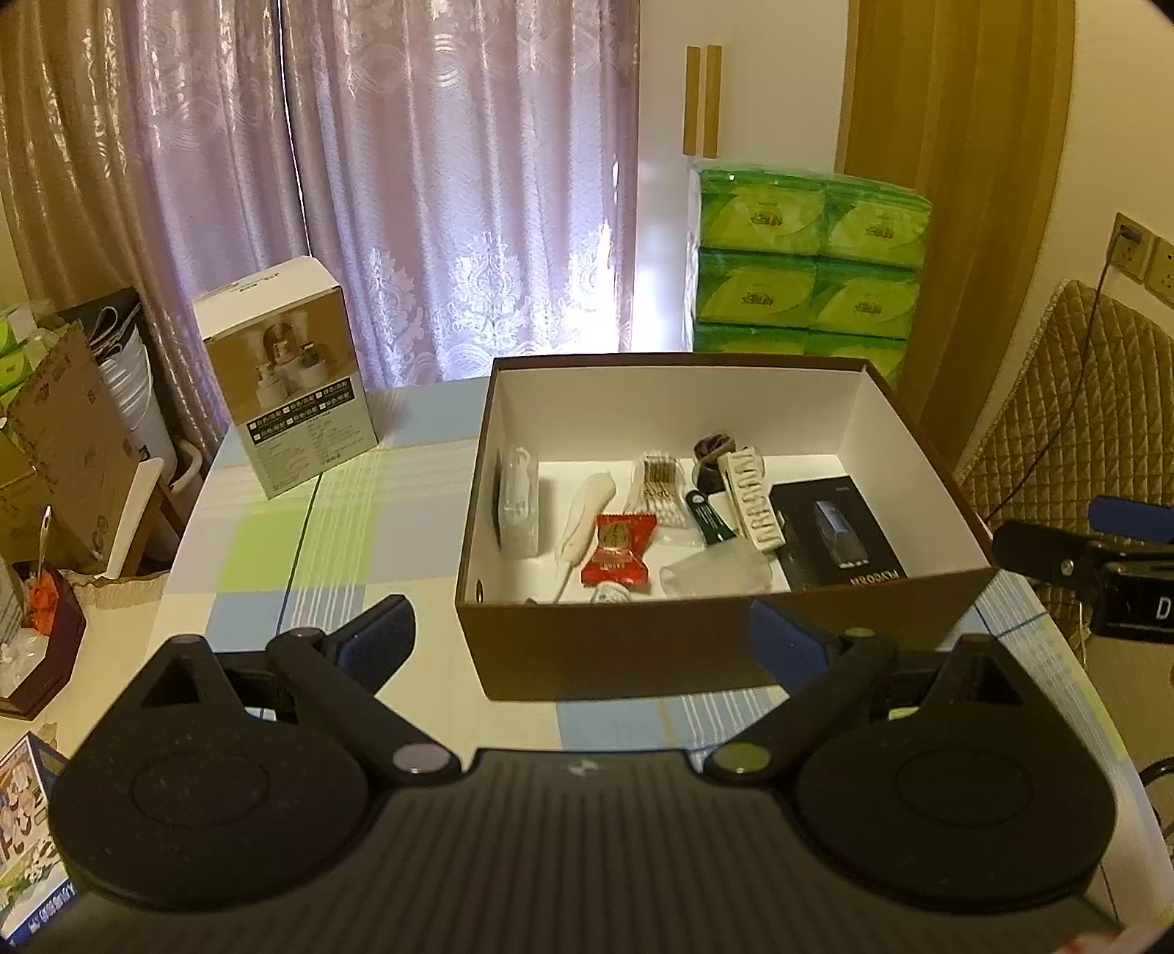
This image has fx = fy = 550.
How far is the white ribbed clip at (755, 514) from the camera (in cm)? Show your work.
Physical size ≈ 8.8 cm
Endpoints: (737, 450), (767, 555)
Size in pixels = sqrt((767 - 737)^2 + (555 - 450)^2) = 109 px
Depth = focal length * physical size / size in pixels = 550 * 8.8 / 109 = 44.4 cm
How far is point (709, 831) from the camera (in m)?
0.047
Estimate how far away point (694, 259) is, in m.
0.538
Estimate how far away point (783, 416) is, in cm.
49.3
